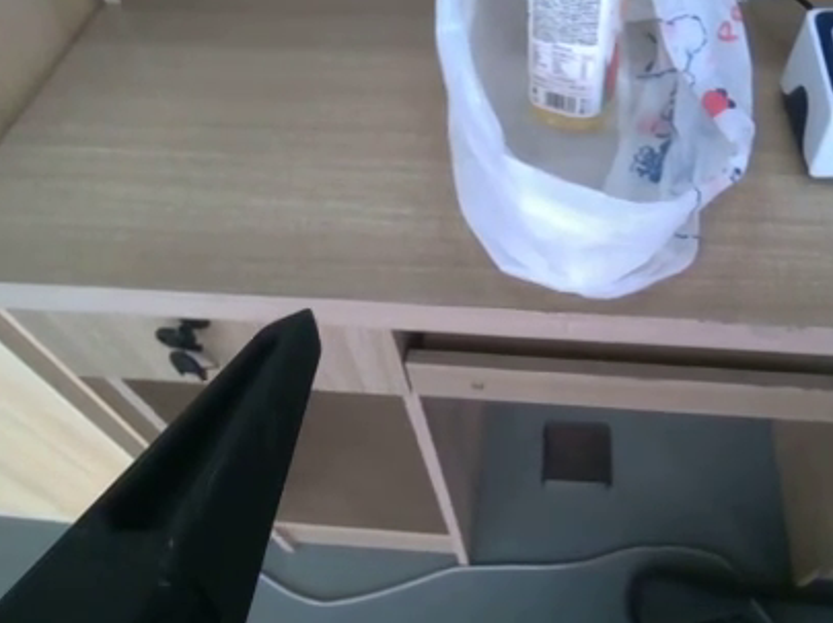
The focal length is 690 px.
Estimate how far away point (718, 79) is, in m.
0.473
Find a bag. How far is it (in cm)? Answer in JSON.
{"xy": [583, 202], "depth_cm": 34.7}
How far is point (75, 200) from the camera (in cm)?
47.9
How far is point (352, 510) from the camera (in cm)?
96.2
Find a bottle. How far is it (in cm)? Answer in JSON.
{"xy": [560, 68], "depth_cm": 46.8}
